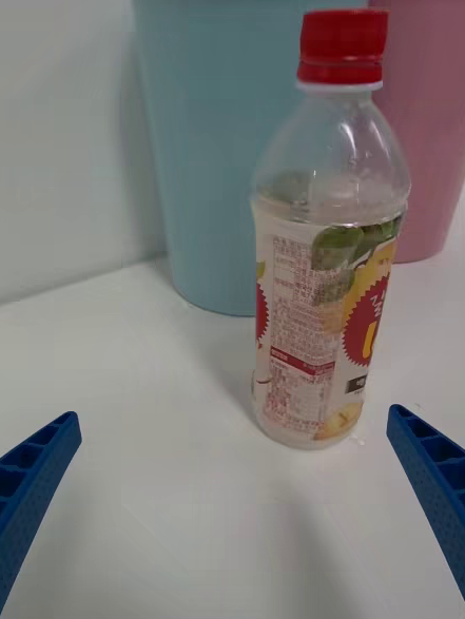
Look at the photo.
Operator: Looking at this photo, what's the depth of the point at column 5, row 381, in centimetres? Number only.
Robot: 28.8
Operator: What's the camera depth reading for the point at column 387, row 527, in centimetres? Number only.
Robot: 19.0
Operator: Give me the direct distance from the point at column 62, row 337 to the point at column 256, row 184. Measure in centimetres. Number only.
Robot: 22.2
